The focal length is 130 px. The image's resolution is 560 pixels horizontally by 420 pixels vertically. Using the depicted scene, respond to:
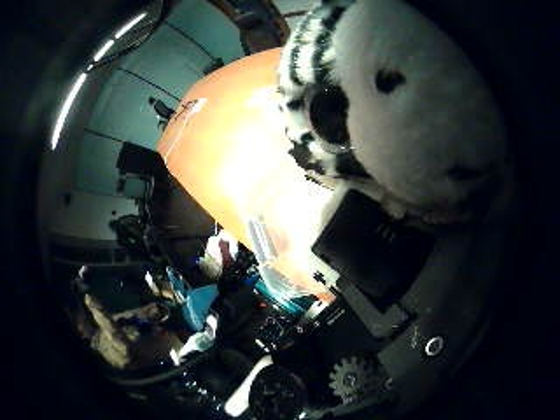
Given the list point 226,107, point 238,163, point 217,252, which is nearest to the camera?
point 238,163

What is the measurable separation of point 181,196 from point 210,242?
1.854 meters

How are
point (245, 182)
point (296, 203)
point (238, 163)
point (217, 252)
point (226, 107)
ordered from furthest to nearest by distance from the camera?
point (217, 252), point (226, 107), point (238, 163), point (296, 203), point (245, 182)

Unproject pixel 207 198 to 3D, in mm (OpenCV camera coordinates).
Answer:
(-383, -41, 665)

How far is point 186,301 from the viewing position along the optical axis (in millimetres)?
499

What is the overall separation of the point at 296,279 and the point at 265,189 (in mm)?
261

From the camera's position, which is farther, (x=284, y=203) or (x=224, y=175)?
(x=224, y=175)

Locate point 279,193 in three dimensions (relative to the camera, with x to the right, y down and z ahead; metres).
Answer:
(0.006, -0.043, 0.447)

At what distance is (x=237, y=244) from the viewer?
43.31 inches

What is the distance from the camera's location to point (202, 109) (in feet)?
2.992

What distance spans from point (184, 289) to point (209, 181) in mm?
611

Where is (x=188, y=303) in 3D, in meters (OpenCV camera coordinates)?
(-0.449, 0.491, 0.475)

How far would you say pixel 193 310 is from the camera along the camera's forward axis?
1.449ft

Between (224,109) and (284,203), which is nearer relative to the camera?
(284,203)

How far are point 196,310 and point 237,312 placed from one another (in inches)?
7.54

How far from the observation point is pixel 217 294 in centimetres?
47.7

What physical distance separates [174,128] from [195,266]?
164.8 centimetres

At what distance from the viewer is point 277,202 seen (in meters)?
0.462

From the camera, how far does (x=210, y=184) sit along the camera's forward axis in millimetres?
667

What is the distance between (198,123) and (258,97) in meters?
0.603

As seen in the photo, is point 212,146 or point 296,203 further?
point 212,146

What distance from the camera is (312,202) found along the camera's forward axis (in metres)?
0.414

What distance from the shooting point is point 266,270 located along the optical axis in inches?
11.22
